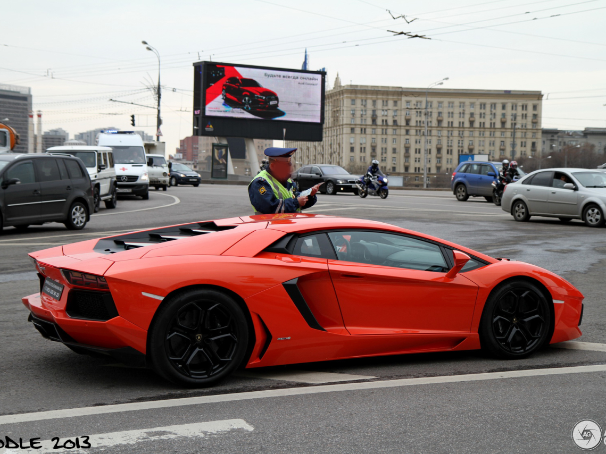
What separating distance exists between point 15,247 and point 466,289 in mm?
9216

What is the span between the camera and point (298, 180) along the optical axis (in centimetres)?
3600

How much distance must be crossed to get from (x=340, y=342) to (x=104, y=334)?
1.60m

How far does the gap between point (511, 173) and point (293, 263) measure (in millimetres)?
23833

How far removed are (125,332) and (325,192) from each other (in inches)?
1226

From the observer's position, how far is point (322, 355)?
15.2 ft

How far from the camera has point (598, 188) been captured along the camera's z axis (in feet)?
56.3

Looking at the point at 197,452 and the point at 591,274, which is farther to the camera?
the point at 591,274

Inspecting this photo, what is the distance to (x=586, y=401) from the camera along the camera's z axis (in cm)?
419

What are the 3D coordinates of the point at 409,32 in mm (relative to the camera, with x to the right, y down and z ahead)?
(5168, -9443, 31699)

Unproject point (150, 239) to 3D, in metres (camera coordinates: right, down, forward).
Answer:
(-1.15, 0.09, 4.96)

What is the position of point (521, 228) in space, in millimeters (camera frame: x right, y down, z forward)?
(5409, 46, 16118)

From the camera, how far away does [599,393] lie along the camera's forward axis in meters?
4.35

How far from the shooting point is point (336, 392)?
430cm

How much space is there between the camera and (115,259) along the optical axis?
433cm

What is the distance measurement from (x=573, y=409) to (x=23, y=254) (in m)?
9.25

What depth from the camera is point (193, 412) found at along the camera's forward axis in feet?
12.7

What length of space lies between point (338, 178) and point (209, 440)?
31.1 meters

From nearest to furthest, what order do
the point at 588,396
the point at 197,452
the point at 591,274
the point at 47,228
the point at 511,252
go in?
the point at 197,452 → the point at 588,396 → the point at 591,274 → the point at 511,252 → the point at 47,228

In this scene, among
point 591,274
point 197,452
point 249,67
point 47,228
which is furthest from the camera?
point 249,67

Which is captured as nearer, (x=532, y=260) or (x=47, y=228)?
(x=532, y=260)

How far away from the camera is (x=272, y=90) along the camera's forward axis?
64003 mm

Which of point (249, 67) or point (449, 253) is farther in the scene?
point (249, 67)
